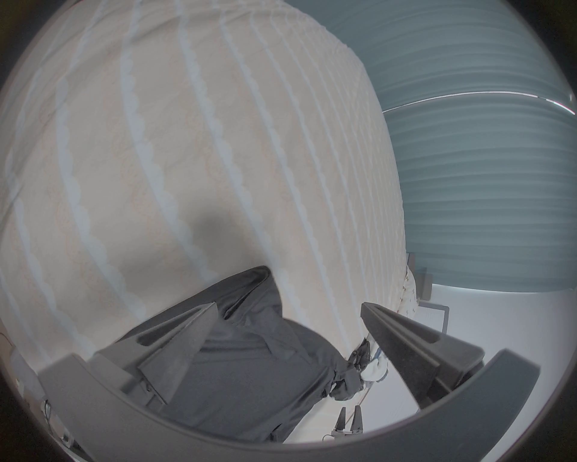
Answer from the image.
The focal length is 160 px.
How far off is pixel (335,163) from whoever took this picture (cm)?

29.6 centimetres

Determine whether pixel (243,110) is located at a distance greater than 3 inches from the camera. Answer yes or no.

Yes

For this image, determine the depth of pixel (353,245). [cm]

35.4 centimetres

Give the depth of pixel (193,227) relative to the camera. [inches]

5.3 inches

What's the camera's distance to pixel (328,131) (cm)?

28.3 centimetres

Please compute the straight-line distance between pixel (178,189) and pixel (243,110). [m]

0.125 metres

